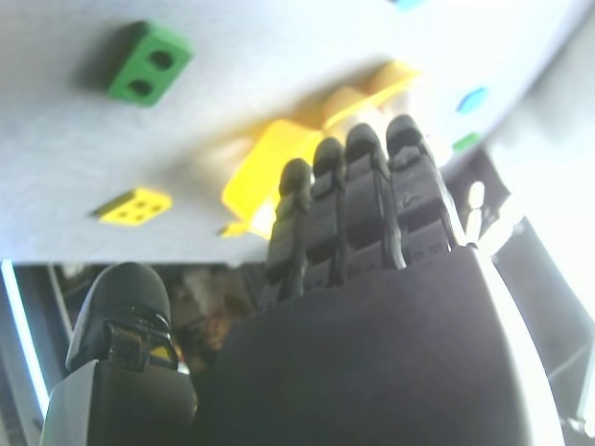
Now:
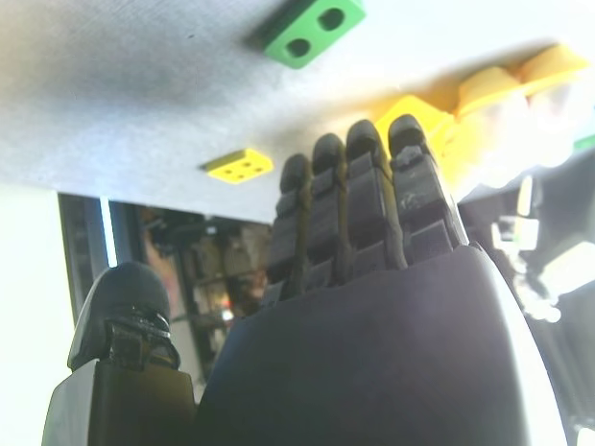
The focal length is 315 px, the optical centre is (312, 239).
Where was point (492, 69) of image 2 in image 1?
[344, 88]
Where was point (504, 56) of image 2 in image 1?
[351, 75]
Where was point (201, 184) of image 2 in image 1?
[98, 232]
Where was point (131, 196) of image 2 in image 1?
[26, 255]
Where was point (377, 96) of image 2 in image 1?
[249, 123]
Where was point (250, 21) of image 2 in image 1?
[86, 70]
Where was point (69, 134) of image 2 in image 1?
out of view
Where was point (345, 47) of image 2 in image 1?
[194, 83]
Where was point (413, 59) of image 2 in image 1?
[266, 87]
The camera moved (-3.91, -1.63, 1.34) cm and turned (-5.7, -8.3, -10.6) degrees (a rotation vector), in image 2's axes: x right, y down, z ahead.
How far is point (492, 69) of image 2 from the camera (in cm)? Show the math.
Same point in image 1: (344, 88)
Lens distortion: small
Without the rotation = (344, 88) rotated by (5.7, 8.3, 10.6) degrees = (427, 55)
Disparity in x = 427 − 492 = -65 px
Pixels from centre = 427 − 312 = 115 px
Depth = (focal length × move right − pixels from centre × move ahead) / disparity = (315 × (-3.91) − 115 × 1.34) / (-65) = (-1231.65 − 154.1) / (-65) = -1385.75 / (-65) = 21.3 cm
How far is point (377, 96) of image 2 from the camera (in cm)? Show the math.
Same point in image 1: (249, 123)
Lens distortion: small
Without the rotation = (249, 123) rotated by (5.7, 8.3, 10.6) degrees = (319, 82)
Disparity in x = 319 − 377 = -58 px
Pixels from centre = 319 − 312 = 7 px
Depth = (focal length × move right − pixels from centre × move ahead) / disparity = (315 × (-3.91) − 7 × 1.34) / (-58) = (-1231.65 − 9.38) / (-58) = -1241.03 / (-58) = 21.4 cm
